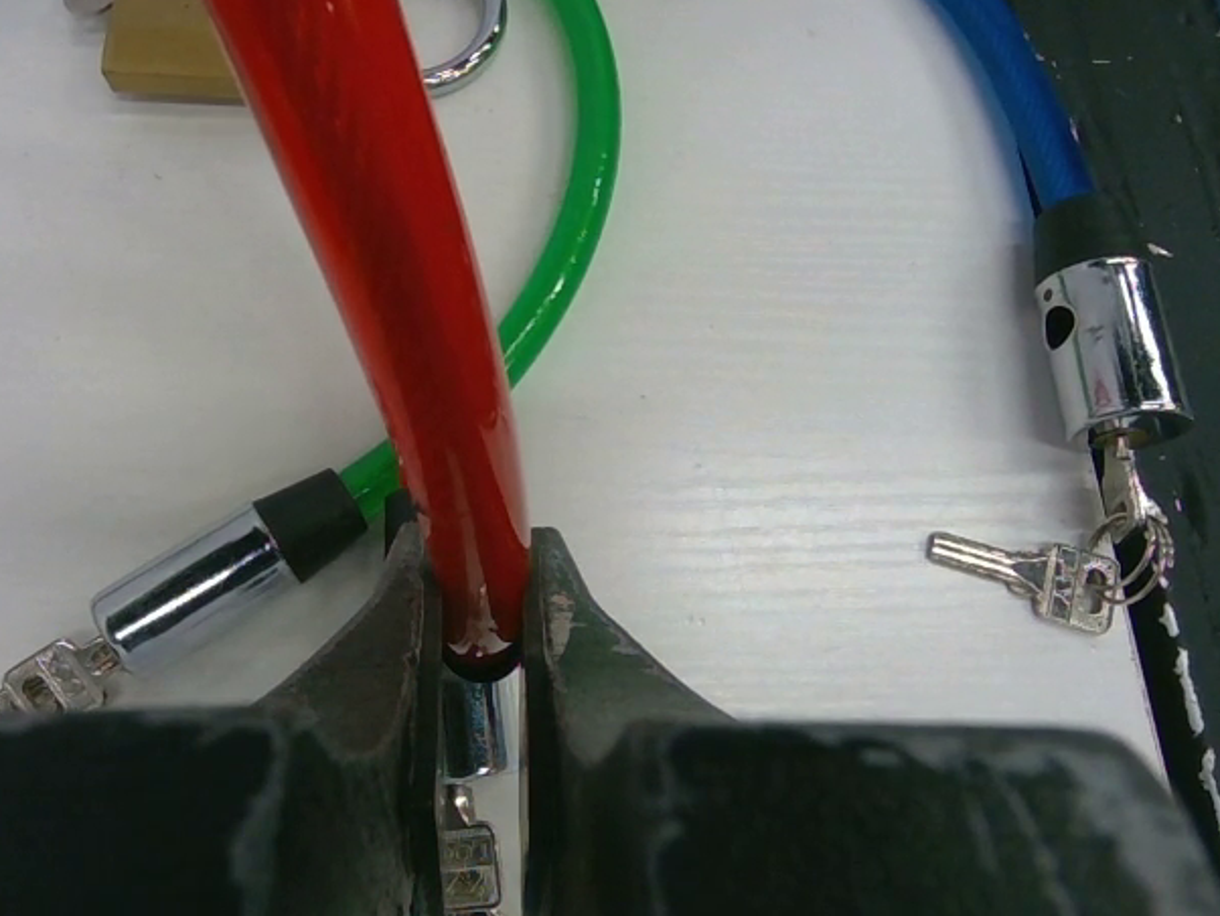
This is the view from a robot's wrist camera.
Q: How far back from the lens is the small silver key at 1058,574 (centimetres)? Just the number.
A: 19.7
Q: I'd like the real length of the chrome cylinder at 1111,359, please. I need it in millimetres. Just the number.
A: 44
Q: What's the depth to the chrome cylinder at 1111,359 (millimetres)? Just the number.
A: 194
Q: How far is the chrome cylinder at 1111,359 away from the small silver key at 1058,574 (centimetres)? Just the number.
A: 5.0
